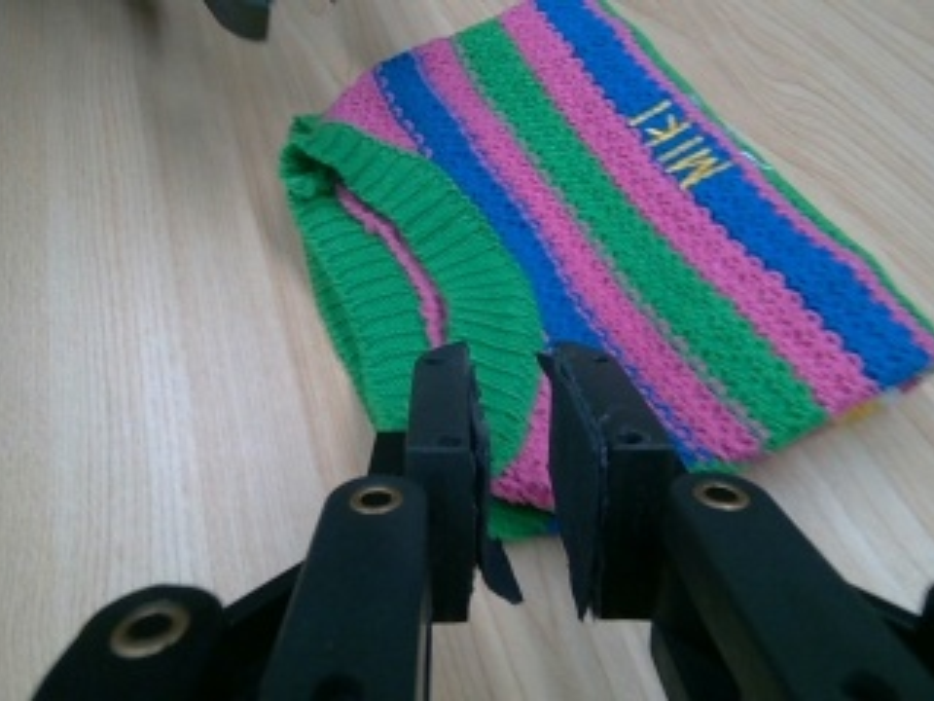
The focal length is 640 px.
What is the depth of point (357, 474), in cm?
15.4
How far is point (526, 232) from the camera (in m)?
0.174
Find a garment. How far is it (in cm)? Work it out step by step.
Pixel: (535, 208)
Opposite edges: (342, 361), (771, 170)
Apparent size = sqrt((771 - 342)**2 + (361 - 170)**2) = 470 px
True size ~ 12.8 cm
Distance from the camera = focal length * true size / apparent size = 640 * 12.8 / 470 = 17.4 cm
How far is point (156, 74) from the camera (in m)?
0.235
